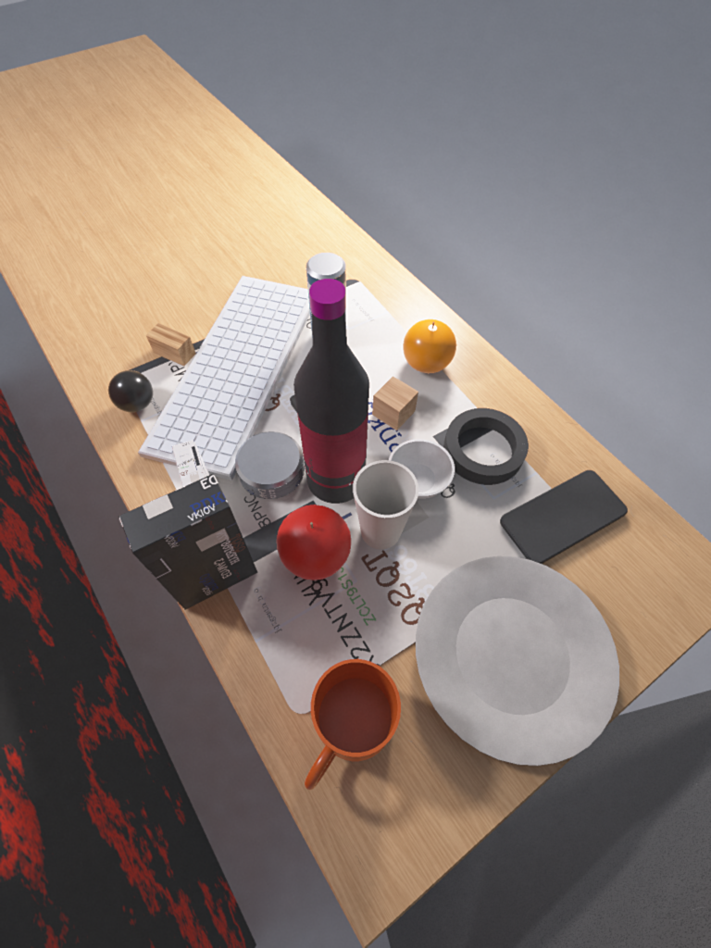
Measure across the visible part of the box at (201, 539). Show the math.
Real size: about 9.0 cm
Opposite edges: (144, 566), (237, 524)
Size in pixels = sqrt((237 - 144)^2 + (566 - 524)^2) = 102 px
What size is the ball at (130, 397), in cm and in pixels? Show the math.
Real size: about 5.5 cm
Opposite edges: (130, 370), (130, 412)
Size in pixels = 412 - 370 = 42 px
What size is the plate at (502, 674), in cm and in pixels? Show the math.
Real size: about 21.1 cm
Opposite edges: (450, 727), (584, 593)
Size in pixels = sqrt((584 - 450)^2 + (727 - 593)^2) = 190 px
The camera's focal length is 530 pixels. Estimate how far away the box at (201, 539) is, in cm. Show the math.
Depth = focal length * real size / size in pixels = 530 * 9.0 / 102 = 46.8 cm
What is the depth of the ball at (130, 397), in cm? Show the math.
Depth = focal length * real size / size in pixels = 530 * 5.5 / 42 = 69.4 cm
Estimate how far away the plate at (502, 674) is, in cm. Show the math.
Depth = focal length * real size / size in pixels = 530 * 21.1 / 190 = 58.9 cm
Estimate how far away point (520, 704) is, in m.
0.55
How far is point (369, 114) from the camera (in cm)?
274.4
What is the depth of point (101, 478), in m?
1.63
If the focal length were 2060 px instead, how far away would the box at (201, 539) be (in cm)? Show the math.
Depth = focal length * real size / size in pixels = 2060 * 9.0 / 102 = 181.8 cm
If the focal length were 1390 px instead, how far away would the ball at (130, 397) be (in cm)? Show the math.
Depth = focal length * real size / size in pixels = 1390 * 5.5 / 42 = 182.0 cm
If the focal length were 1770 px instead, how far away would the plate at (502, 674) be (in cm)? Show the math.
Depth = focal length * real size / size in pixels = 1770 * 21.1 / 190 = 196.6 cm
